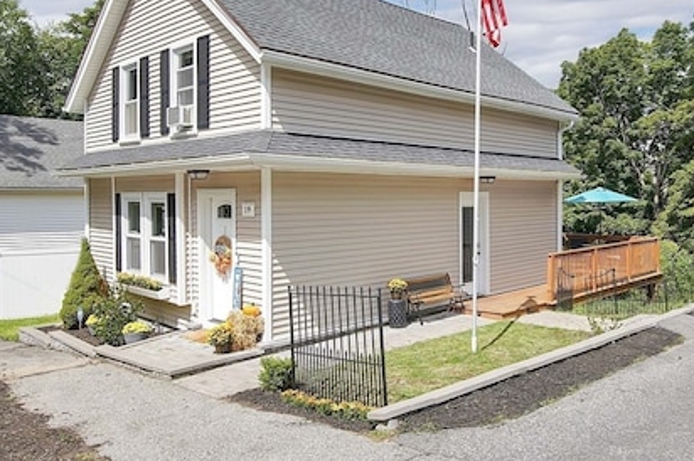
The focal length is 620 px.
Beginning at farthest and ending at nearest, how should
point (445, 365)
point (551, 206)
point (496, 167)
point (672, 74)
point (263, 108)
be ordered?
1. point (672, 74)
2. point (551, 206)
3. point (496, 167)
4. point (263, 108)
5. point (445, 365)

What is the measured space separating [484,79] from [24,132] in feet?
59.5

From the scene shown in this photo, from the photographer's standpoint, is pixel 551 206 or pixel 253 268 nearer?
pixel 253 268

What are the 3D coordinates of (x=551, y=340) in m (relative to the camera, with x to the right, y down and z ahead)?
(3.45, 1.86, 10.22)

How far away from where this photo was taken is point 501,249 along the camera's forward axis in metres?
14.9

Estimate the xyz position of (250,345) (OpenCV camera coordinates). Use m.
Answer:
(-1.55, 1.87, 10.48)

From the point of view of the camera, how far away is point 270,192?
409 inches

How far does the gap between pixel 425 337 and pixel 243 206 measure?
3940 mm

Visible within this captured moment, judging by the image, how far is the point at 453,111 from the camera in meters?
14.0

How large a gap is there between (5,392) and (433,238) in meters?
7.98

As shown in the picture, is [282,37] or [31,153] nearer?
[282,37]

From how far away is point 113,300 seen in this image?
12476 millimetres

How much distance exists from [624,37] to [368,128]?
50.3ft

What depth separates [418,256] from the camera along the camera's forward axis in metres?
13.0

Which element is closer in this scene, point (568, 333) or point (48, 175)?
point (568, 333)

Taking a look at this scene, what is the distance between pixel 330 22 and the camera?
13.2 metres

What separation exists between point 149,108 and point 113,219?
294 centimetres

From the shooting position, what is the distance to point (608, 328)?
1044 centimetres

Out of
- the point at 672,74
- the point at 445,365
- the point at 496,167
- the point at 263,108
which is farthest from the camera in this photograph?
the point at 672,74

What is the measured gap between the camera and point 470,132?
47.2 ft

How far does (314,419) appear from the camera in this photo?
7160 mm

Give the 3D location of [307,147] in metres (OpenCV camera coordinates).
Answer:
(-0.65, -1.42, 10.58)

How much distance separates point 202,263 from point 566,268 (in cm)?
761
